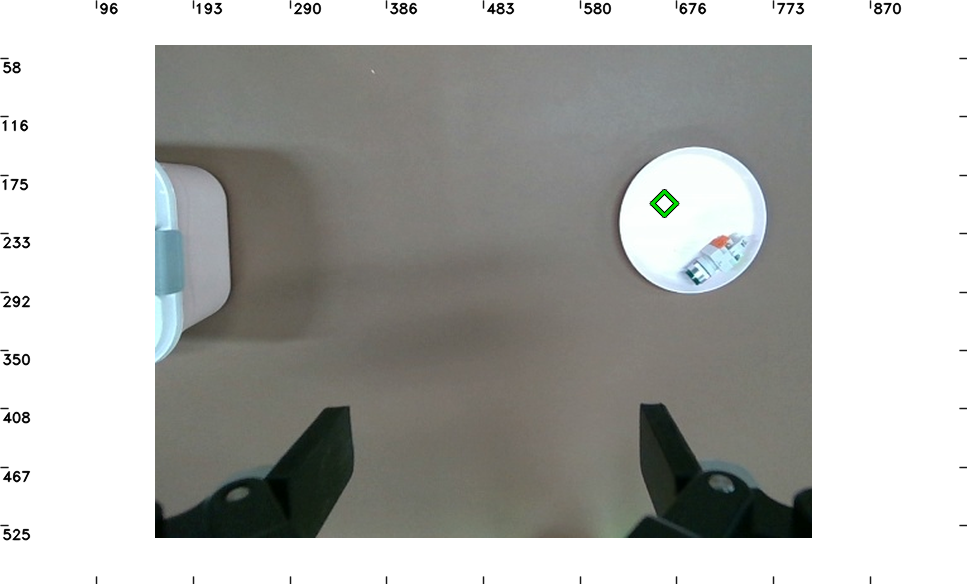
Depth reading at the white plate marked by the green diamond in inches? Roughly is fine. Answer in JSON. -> {"answer_in": 25}
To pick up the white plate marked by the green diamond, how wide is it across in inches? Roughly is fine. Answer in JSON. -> {"answer_in": 7}
